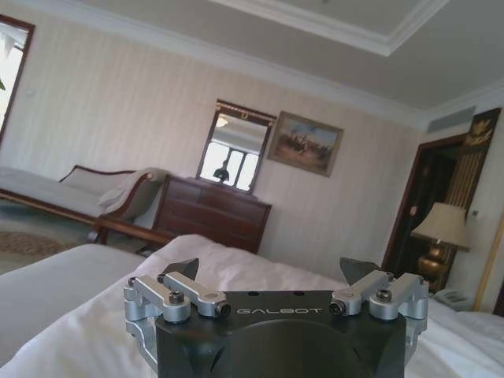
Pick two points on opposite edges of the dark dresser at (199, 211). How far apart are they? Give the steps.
Physical size ≈ 112.3 cm
Edges: (160, 201), (264, 228)
Size in the image = √((264 − 160)² + (228 − 201)²) = 107 px
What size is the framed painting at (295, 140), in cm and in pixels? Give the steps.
Physical size ≈ 79.2 cm
Edges: (274, 134), (336, 153)
Size in the image = √((336 − 274)² + (153 − 134)²) = 65 px
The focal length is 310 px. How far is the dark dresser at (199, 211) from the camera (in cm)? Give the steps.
Depth = focal length × physical size / size in the image = 310 × 112.3 / 107 = 325.4 cm
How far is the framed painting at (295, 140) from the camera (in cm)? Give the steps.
Depth = focal length × physical size / size in the image = 310 × 79.2 / 65 = 377.7 cm
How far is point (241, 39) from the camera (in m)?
3.304
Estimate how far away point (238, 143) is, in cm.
369.1
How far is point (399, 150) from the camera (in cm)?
378.9
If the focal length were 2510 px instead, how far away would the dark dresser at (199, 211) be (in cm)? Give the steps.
Depth = focal length × physical size / size in the image = 2510 × 112.3 / 107 = 2634.3 cm
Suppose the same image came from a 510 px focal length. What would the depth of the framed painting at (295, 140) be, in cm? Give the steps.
Depth = focal length × physical size / size in the image = 510 × 79.2 / 65 = 621.4 cm
